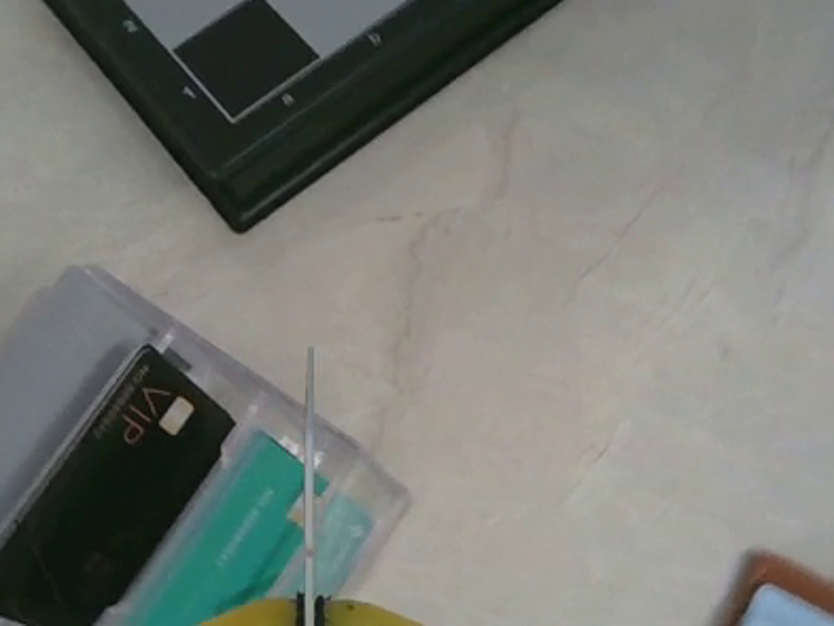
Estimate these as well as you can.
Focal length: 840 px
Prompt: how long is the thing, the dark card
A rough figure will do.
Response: 3in, roughly.

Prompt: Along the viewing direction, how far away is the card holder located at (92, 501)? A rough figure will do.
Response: It's 9in away.

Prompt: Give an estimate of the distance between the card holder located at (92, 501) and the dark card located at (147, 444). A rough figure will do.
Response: Estimated: 1in.

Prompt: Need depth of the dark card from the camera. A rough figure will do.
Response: I'd estimate 10in.

